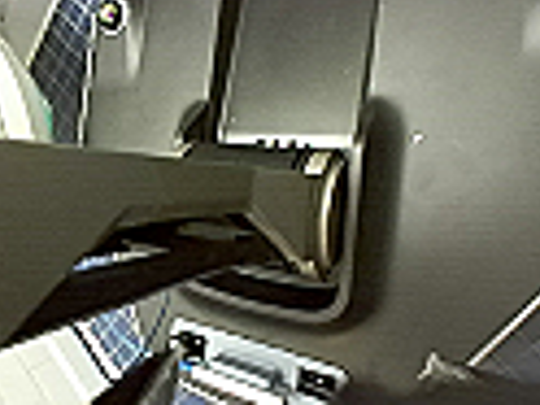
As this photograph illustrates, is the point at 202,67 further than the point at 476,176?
Yes

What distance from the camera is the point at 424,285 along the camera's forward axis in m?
0.386

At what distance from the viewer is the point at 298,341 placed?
1.437ft

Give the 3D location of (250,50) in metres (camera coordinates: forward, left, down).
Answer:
(0.497, 0.026, -0.199)

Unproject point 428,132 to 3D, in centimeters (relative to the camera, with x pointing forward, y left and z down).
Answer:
(38.1, -15.1, -6.7)

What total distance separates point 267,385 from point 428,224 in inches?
9.61

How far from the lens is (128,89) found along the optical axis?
52.0 centimetres

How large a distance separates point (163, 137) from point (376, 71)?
27.8 centimetres

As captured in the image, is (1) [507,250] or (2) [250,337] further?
(2) [250,337]

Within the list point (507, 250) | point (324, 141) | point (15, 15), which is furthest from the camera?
point (15, 15)

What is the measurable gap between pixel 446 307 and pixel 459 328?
0.076ft

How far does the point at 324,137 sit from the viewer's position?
0.453 meters

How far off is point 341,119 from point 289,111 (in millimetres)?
66

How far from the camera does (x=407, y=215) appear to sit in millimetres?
389

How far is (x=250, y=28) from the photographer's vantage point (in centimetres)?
49.8

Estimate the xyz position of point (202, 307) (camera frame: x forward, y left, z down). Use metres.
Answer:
(0.481, 0.087, 0.134)

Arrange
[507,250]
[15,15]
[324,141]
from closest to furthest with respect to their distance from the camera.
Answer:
[507,250] → [324,141] → [15,15]

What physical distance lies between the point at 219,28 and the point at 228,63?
4.6 cm

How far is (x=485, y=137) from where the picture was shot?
365mm

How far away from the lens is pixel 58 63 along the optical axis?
92.5 centimetres

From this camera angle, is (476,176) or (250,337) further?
(250,337)

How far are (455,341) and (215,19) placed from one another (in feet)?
1.448

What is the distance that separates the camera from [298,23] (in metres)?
0.475
